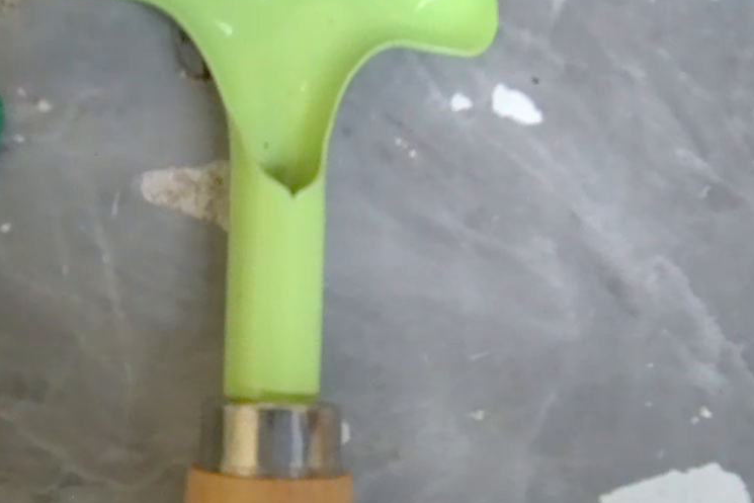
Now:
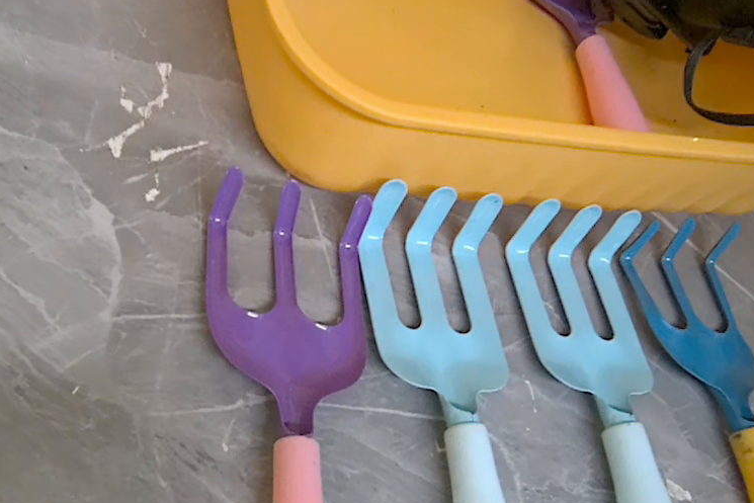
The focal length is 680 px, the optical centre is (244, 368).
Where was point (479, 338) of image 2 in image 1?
out of view
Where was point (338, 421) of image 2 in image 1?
out of view
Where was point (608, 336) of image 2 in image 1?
out of view
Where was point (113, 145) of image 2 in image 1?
out of view
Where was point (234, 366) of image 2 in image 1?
out of view
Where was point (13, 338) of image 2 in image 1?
out of view
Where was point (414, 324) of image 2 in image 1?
out of view
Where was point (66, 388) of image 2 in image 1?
out of view
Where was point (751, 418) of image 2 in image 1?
out of view
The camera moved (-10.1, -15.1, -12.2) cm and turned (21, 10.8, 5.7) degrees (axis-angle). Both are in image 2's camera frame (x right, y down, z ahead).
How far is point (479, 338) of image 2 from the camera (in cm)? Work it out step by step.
In image 1: out of view, so can't triangulate
Depth by eye ≈ 31.0 cm
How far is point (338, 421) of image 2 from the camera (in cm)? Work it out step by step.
In image 1: out of view, so can't triangulate
Depth by eye ≈ 27.9 cm
